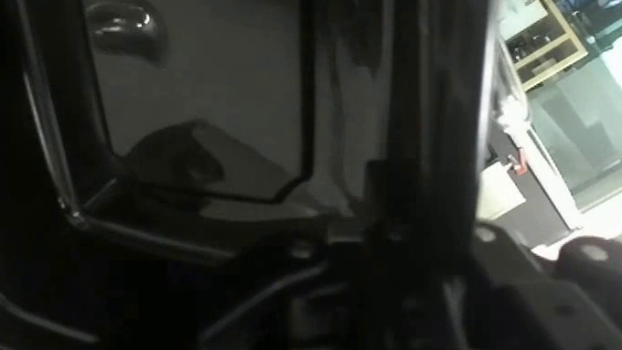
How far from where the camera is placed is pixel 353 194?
20.2 cm

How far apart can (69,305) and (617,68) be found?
5437mm

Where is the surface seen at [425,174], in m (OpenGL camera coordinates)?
(0.022, 0.000, -0.129)

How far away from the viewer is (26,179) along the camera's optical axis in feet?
0.691

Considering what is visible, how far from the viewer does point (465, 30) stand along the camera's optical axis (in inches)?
4.41

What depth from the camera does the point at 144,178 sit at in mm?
226

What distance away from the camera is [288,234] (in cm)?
12.4

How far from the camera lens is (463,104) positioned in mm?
119

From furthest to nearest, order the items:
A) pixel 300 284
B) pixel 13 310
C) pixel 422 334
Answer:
pixel 13 310
pixel 300 284
pixel 422 334

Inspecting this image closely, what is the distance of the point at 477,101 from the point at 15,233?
0.156 m

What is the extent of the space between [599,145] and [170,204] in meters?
5.454

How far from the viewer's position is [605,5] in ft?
16.272

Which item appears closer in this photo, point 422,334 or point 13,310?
point 422,334

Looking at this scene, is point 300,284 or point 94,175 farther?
point 94,175

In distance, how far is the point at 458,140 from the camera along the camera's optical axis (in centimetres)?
12.2

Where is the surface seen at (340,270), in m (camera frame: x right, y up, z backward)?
(0.005, -0.017, -0.124)

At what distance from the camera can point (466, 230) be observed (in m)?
0.127

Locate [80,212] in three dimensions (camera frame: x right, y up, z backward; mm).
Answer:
(-77, -12, -223)

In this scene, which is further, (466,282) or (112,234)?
(112,234)

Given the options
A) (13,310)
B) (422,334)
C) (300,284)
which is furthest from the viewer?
(13,310)

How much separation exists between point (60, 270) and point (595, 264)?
155 mm

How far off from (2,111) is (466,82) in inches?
5.70
